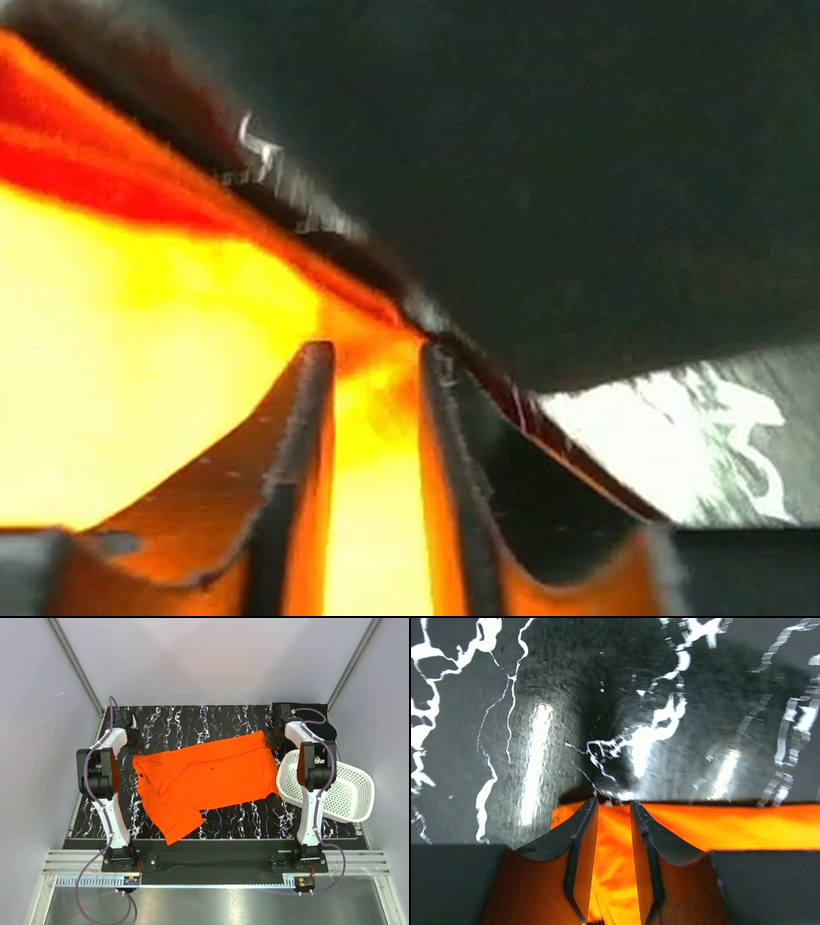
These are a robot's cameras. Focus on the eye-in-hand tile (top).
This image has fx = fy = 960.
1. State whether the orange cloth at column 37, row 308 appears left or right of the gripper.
From what I can see, left.
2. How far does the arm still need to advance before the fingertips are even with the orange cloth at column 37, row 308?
I'd say 16 millimetres.
